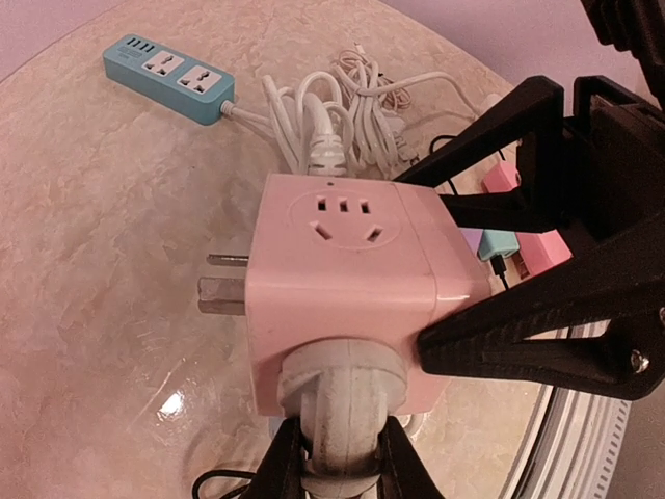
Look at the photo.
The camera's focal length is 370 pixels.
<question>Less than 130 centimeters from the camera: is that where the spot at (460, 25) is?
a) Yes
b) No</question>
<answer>a</answer>
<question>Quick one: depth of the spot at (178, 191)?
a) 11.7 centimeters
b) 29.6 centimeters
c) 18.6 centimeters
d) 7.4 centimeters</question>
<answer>b</answer>
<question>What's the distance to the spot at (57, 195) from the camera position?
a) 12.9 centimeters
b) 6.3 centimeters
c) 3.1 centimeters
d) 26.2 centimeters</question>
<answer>d</answer>
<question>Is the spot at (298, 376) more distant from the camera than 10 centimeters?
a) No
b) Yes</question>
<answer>a</answer>
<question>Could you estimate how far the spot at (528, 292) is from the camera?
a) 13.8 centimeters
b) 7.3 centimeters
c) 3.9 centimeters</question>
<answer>b</answer>
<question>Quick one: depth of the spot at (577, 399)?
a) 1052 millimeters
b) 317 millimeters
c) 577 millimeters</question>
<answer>b</answer>
